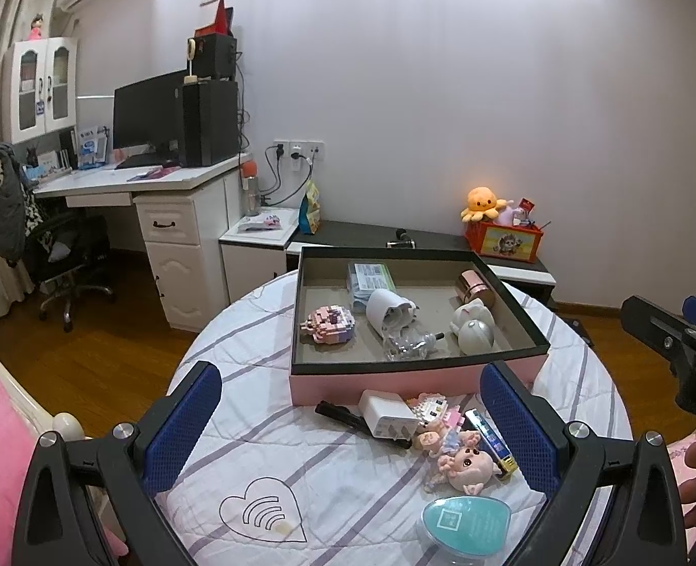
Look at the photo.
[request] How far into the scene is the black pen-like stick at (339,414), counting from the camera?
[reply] Approximately 269 millimetres.
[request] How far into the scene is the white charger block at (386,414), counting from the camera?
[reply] Approximately 243 millimetres.
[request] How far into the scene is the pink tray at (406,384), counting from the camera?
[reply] Approximately 287 millimetres.
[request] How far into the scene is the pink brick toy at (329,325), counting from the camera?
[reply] Approximately 360 millimetres.
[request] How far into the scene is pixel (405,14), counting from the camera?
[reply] Approximately 983 millimetres.
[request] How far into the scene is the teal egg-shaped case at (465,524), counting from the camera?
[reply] Approximately 163 millimetres.
